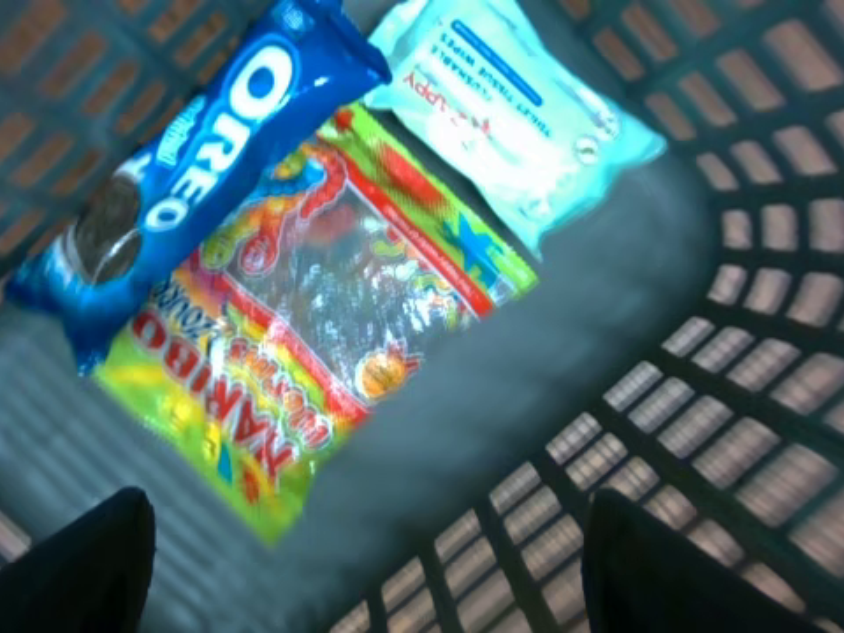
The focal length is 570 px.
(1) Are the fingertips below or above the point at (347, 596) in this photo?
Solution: above
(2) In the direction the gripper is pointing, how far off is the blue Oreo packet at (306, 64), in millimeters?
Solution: 179
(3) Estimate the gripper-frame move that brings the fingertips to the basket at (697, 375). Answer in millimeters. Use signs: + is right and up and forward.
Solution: [140, -53, 132]
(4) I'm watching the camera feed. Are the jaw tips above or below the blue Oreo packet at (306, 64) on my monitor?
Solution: below
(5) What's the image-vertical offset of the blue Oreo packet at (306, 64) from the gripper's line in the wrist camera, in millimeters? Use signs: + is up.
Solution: 63
